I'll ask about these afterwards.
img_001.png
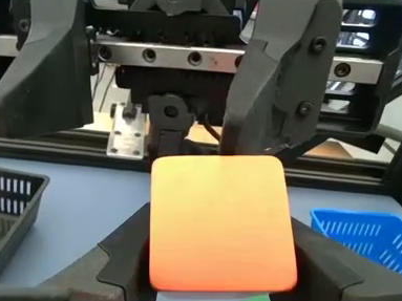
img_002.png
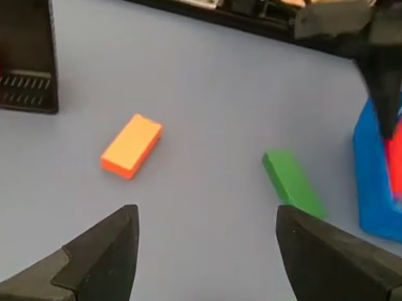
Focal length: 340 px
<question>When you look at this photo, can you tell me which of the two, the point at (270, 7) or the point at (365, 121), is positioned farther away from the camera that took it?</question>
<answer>The point at (270, 7)</answer>
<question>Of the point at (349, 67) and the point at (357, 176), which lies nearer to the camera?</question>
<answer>The point at (357, 176)</answer>
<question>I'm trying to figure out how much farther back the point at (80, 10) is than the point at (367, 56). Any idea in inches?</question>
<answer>7.3in</answer>
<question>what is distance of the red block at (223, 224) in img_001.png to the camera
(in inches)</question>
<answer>3.0in</answer>
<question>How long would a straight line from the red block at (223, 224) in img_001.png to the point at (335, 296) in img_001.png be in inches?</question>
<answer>1.0in</answer>
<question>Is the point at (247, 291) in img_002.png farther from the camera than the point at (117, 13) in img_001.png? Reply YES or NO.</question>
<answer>YES</answer>
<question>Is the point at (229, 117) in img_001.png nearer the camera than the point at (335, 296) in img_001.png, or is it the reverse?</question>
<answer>The point at (335, 296) in img_001.png</answer>
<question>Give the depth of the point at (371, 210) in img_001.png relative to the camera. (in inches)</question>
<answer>19.8in</answer>
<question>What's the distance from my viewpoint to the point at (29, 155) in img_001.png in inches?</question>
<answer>17.2in</answer>
